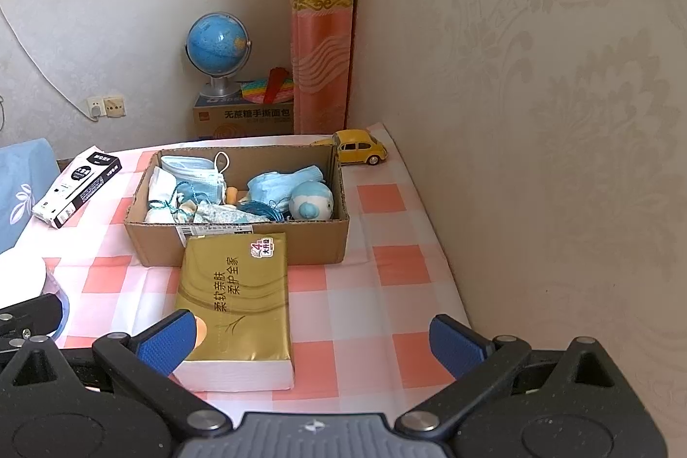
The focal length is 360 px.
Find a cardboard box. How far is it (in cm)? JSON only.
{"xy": [156, 246], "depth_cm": 34.9}
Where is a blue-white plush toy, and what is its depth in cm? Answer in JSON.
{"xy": [310, 199], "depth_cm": 36.1}
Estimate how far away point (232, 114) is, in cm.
109.3
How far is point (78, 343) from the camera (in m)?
0.300
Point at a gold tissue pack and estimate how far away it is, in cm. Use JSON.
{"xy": [234, 311], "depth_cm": 27.1}
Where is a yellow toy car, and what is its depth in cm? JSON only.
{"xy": [359, 147], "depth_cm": 50.6}
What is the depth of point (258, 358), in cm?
24.5
